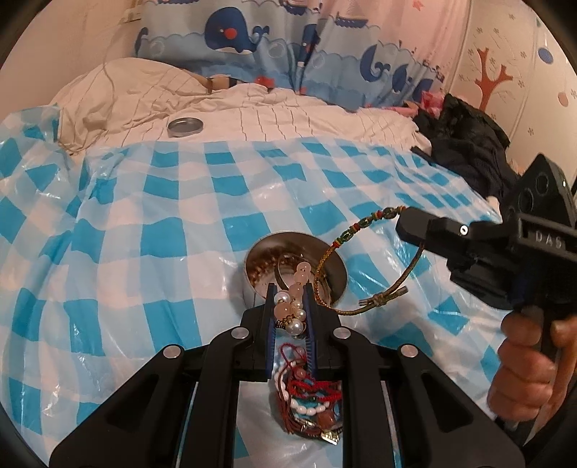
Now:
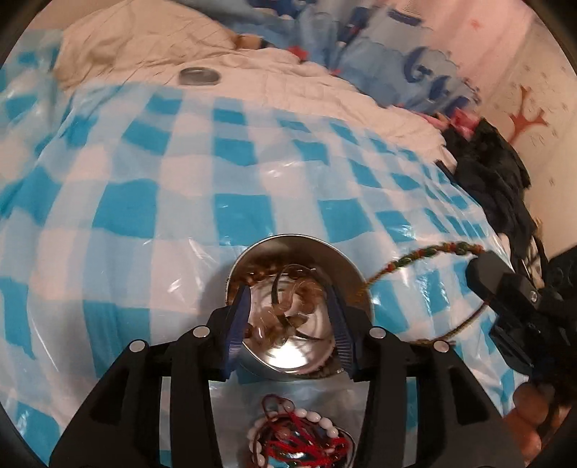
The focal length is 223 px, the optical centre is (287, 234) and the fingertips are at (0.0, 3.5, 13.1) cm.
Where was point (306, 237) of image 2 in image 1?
[291, 232]
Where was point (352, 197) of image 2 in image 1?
[327, 199]
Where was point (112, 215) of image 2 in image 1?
[152, 245]
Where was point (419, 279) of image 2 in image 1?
[397, 251]
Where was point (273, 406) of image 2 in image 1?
[290, 355]
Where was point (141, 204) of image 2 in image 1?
[171, 234]
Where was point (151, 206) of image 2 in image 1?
[179, 234]
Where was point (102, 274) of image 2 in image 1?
[154, 284]
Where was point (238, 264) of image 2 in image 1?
[247, 259]
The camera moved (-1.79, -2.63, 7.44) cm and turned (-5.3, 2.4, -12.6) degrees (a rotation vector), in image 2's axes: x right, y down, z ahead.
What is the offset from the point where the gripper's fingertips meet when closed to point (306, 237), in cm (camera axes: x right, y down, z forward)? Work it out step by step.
In image 1: (291, 232)
Lens distortion: small
Without the rotation = (291, 232) rotated by (5.3, -2.4, 12.6) degrees = (284, 211)
Disparity in y = 211 − 237 = -26 px
Pixels from centre = 211 − 234 = -23 px
Depth = (focal length × move down − pixels from centre × move ahead) ÷ disparity = (223 × (-2.63) − (-23) × 7.44) ÷ (-26) = (-586.49 − (-171.12)) ÷ (-26) = -415.37 ÷ (-26) = 16.0 cm
Right of the camera = (x − centre x) × depth ÷ focal length = (306 − 287) × 16.0 ÷ 223 = 1.4 cm
Down from the camera = (y − centre y) × depth ÷ focal length = (237 − 234) × 16.0 ÷ 223 = 0.2 cm
From the fingertips = (right, down, depth) − fingertips = (1.4, 0.2, 16.0) − (0.0, 3.5, 13.1) = (1.4, -3.3, 2.9) cm
Between the fingers? no
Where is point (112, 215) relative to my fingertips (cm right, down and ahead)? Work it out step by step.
In image 1: (152, 245)
Lens distortion: too large to triangulate
Estimated depth ≈ 13.6 cm
Right of the camera ≈ -13.8 cm
Down from the camera ≈ -1.5 cm
From the fingertips = (right, down, depth) − fingertips = (-13.8, -1.5, 13.6) − (0.0, 3.5, 13.1) = (-13.8, -5.0, 0.5) cm
Between the fingers? no
